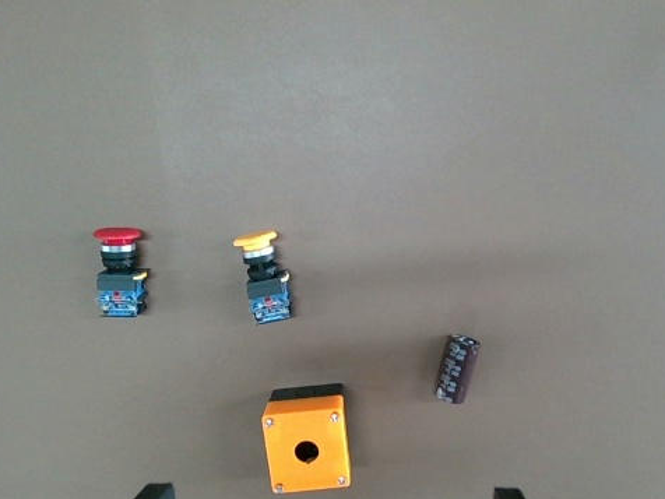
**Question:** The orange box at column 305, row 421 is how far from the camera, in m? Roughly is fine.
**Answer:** Roughly 0.48 m.

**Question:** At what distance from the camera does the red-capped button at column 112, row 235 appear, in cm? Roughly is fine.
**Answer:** Close to 47 cm.

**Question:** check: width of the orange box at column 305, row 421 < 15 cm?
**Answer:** Yes.

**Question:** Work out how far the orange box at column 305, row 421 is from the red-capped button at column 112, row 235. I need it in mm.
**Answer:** Looks like 235 mm.

